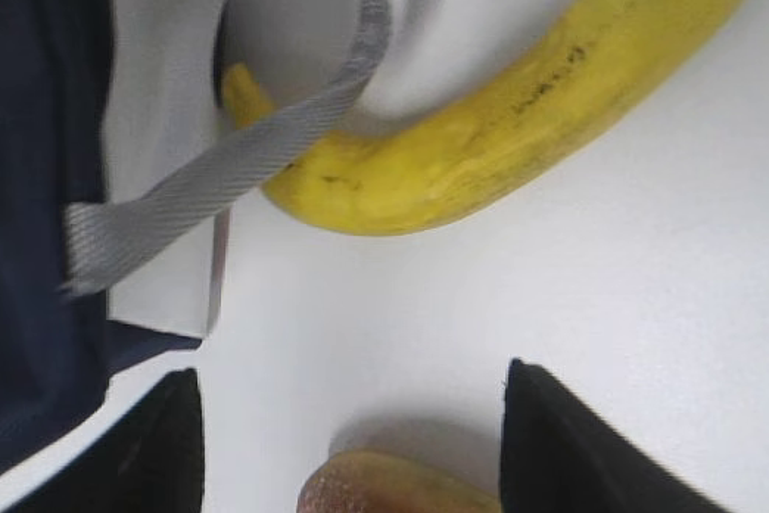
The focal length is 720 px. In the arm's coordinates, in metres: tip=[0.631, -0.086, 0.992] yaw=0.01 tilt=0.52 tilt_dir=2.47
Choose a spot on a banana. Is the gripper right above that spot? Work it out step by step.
Banana: pixel (401, 192)
Where the gripper would land: (533, 279)
Gap right in the picture ≈ -0.045 m
Gap up in the picture ≈ 0.037 m
Picture right, in the arm's axes = (cos(yaw), sin(yaw)) = (cos(0.01), sin(0.01)) = (1.000, 0.010)
Picture up, in the arm's axes = (-sin(yaw), cos(yaw)) = (-0.010, 1.000)
Move = gap right · picture right + gap up · picture up = -0.045 · (1.000, 0.010) + 0.037 · (-0.010, 1.000) = (-0.045, 0.037) m
Goal = tip + move = (0.631, -0.086) + (-0.045, 0.037) = (0.586, -0.049) m
Length of the move = √((-0.045)² + 0.037²) = 0.058 m
Lined up (within 0.02 m)? 0.058 ≥ 0.02, so no
